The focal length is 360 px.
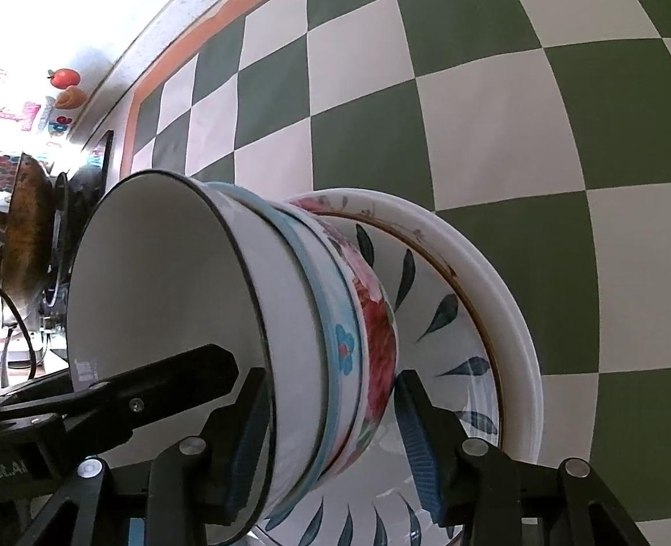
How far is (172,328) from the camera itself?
14.8 centimetres

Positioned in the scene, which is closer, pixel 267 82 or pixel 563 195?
pixel 563 195

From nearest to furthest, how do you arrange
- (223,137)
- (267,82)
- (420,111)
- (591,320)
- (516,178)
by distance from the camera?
(591,320)
(516,178)
(420,111)
(267,82)
(223,137)

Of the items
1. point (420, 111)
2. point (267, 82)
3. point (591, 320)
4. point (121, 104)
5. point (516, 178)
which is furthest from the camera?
point (121, 104)

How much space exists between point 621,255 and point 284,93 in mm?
217

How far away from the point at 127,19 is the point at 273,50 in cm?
26.1

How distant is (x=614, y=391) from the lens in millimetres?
105

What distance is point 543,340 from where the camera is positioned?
0.126 m

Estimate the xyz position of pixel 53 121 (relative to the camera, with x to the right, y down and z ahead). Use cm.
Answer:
(-52.7, -29.3, 46.8)

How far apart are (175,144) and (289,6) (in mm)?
168

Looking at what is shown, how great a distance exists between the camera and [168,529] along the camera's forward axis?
0.155 ft

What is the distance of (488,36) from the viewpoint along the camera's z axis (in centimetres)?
13.9

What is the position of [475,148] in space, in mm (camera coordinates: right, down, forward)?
(63, -57, 146)

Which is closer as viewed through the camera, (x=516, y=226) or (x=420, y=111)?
(x=516, y=226)

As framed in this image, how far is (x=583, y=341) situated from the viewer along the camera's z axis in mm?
115

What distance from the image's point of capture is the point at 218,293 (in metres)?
0.147

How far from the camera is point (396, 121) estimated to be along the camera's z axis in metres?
0.170

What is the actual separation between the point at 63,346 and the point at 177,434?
684 millimetres

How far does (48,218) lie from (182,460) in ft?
1.687

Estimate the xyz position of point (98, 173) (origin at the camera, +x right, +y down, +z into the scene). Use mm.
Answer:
(-371, -160, 454)

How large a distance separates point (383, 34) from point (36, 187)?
0.504 metres

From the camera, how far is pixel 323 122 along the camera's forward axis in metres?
0.198

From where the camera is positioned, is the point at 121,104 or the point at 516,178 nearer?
the point at 516,178
